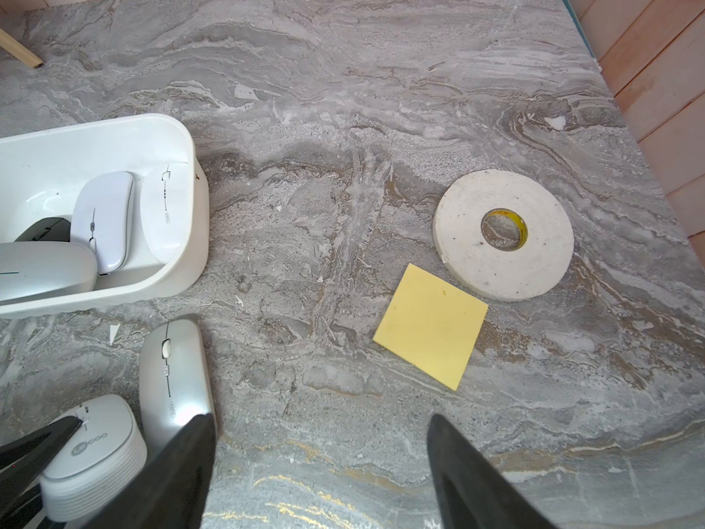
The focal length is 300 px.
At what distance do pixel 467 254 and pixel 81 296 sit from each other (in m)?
0.33

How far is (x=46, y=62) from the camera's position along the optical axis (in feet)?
1.22

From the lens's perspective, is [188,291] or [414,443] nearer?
[414,443]

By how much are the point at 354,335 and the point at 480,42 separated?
376 millimetres

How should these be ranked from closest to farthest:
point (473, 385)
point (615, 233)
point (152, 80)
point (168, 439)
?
point (168, 439) < point (473, 385) < point (615, 233) < point (152, 80)

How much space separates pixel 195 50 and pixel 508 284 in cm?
46.9

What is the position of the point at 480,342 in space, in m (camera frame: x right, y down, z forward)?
(0.110, 0.064, 0.275)

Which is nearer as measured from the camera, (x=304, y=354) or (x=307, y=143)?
(x=304, y=354)

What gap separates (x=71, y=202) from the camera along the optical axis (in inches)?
11.93

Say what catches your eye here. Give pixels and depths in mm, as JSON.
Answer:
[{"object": "white tape roll", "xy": [506, 274], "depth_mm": 284}, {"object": "yellow sticky note", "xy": [432, 325], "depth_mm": 269}, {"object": "black mouse", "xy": [42, 229], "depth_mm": 267}, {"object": "silver mouse", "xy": [172, 366], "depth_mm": 234}, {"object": "ribbed white mouse", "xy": [97, 454], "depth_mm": 179}]

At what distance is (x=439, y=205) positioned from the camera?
1.005 ft

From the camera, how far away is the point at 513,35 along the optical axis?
0.39 m

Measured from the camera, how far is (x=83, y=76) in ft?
1.20

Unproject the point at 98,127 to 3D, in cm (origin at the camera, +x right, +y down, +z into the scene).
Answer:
(-24.7, -12.5, 26.0)

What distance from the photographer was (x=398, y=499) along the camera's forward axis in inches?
9.28

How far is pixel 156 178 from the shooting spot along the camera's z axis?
288 mm

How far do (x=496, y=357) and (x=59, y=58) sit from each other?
65.4 centimetres

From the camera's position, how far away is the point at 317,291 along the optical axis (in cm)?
28.3
